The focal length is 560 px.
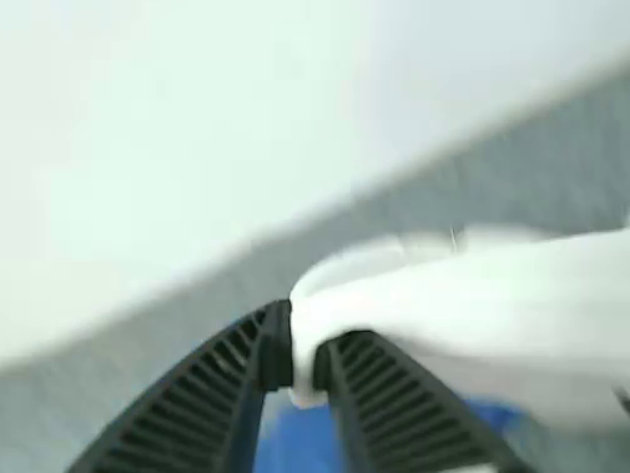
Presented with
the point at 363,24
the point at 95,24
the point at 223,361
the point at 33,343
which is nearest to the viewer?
the point at 223,361

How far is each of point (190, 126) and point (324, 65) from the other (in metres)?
0.119

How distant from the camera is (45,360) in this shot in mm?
590

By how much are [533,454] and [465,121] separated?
0.288 metres

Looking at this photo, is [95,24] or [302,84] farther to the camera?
[302,84]

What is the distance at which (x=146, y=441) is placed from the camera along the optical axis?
8.8 cm

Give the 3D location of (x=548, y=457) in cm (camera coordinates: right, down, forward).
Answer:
(14.7, 13.9, 35.7)

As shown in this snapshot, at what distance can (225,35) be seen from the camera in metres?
0.407

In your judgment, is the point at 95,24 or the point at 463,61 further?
the point at 463,61

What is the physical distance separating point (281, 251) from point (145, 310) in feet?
0.504

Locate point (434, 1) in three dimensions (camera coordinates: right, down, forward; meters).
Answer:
(0.091, -0.179, 0.423)

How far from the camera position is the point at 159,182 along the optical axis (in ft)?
1.601

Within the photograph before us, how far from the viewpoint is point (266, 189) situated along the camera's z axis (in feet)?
1.700

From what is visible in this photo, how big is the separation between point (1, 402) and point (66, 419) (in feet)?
0.316

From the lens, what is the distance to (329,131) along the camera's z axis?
487mm

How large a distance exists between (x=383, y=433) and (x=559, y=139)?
463 mm

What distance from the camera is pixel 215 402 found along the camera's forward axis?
0.320ft

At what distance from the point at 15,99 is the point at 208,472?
0.405 m

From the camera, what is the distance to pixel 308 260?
1.725 feet

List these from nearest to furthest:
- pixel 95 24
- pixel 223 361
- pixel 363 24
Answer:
1. pixel 223 361
2. pixel 95 24
3. pixel 363 24

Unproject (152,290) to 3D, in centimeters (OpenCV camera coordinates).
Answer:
(-16.3, 5.4, 57.3)

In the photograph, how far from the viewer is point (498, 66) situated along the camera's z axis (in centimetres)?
47.7
